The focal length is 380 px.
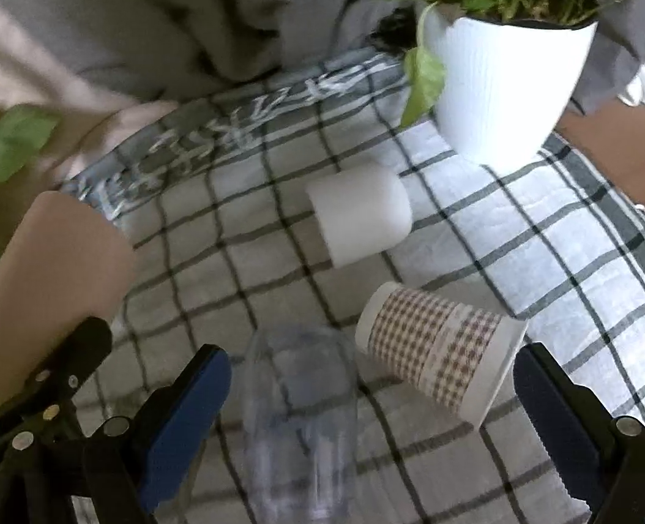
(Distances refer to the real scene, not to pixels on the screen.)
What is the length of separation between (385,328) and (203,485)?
0.614ft

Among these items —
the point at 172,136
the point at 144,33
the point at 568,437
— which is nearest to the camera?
the point at 568,437

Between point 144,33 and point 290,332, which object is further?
point 144,33

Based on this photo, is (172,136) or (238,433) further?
(172,136)

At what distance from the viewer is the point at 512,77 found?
0.669ft

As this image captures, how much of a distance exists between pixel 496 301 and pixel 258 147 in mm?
272

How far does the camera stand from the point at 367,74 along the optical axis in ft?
1.225

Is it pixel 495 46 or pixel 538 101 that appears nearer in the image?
pixel 495 46

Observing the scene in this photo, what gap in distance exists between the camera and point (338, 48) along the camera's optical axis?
347mm

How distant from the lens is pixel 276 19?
292 millimetres

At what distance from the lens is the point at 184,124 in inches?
14.54

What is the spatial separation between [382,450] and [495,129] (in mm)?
253

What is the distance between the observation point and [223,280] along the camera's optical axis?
0.317 metres

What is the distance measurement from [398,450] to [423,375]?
0.068 m

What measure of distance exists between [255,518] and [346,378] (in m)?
0.135

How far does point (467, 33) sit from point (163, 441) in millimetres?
247

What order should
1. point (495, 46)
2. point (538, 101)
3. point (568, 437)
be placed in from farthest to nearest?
point (538, 101), point (495, 46), point (568, 437)

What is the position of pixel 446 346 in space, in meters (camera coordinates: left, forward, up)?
(-0.066, 0.192, -0.046)

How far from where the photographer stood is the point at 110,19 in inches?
9.10

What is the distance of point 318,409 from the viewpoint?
0.642 feet

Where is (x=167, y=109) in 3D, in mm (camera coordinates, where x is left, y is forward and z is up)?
(180, 377, 168)

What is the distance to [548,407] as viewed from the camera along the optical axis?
7.9 centimetres

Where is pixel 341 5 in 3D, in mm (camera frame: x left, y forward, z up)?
(-10, 286, 232)
